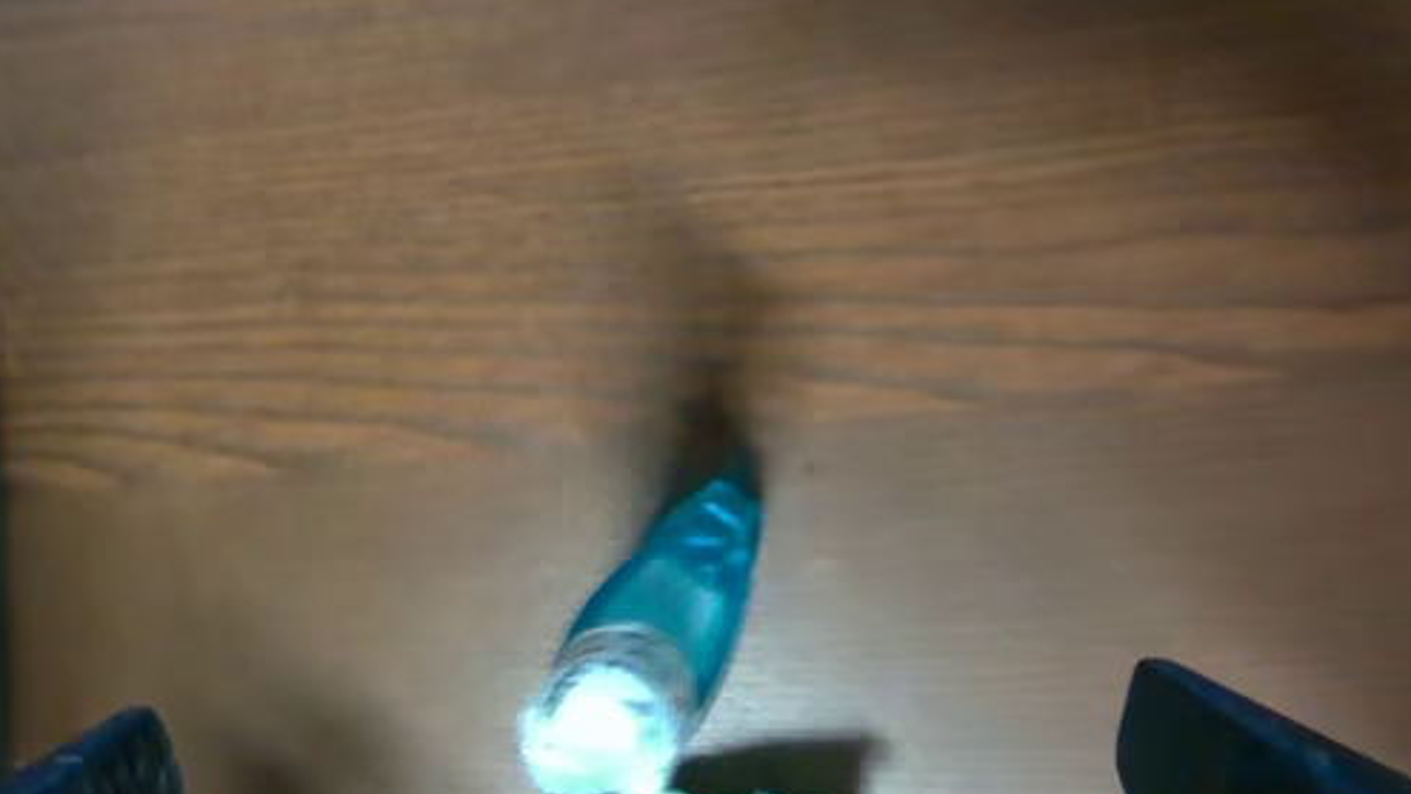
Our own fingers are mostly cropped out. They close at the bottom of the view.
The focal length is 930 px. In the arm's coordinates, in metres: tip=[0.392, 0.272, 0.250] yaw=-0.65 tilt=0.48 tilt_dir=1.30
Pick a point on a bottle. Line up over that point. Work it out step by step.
Bottle: at (615, 709)
Where the gripper would land: (747, 550)
Error right in the image ~ -0.019 m
Error up in the image ~ -0.020 m
Image right, in the arm's axes = (cos(yaw), sin(yaw)) = (cos(-0.65), sin(-0.65)) = (0.796, -0.605)
Image up, in the arm's axes = (-sin(yaw), cos(yaw)) = (0.605, 0.796)
Move = error right * image right + error up * image up = -0.019 * (0.796, -0.605) + (-0.020) * (0.605, 0.796) = (-0.027, -0.004) m
New position = tip + move = (0.392, 0.272) + (-0.027, -0.004) = (0.365, 0.268) m
Length of the move = sqrt((-0.027)**2 + (-0.004)**2) = 0.027 m
Lined up before the move (within 0.02 m)? 0.027 >= 0.02, so no
